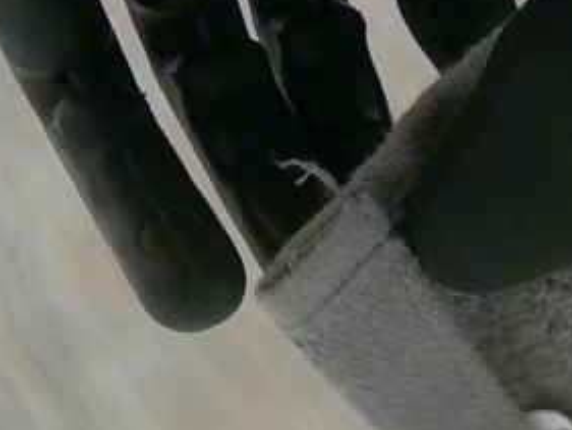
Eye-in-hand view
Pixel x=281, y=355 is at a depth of 622 mm.
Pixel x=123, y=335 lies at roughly 632 mm from the camera.
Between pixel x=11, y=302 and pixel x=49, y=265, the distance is 40 mm.
